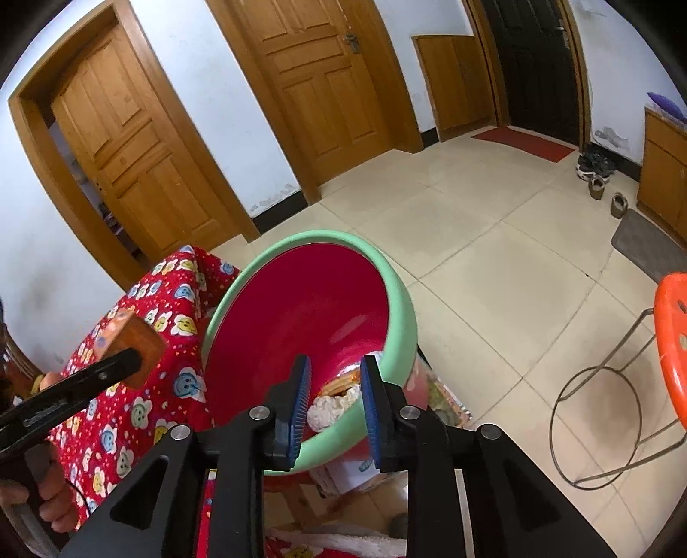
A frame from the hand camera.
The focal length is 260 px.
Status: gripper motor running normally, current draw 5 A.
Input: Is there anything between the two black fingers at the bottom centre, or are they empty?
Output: Empty, nothing held
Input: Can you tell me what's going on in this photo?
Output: A black gripper points at a round bin in a tiled room with wooden doors, while a hand holds another black device beside a table with a patterned red cloth.
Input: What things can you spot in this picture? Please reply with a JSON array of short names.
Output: ["red bin with green rim", "crumpled white tissue", "red patterned tablecloth", "brown box", "wooden doors", "dark door", "red doormat", "grey mat", "shoes", "orange stool with metal legs", "wooden cabinet", "tiled floor", "hand", "black gripper"]
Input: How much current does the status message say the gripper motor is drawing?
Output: The gripper motor is drawing 5 A.
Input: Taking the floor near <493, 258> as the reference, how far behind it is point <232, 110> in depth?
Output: 229mm
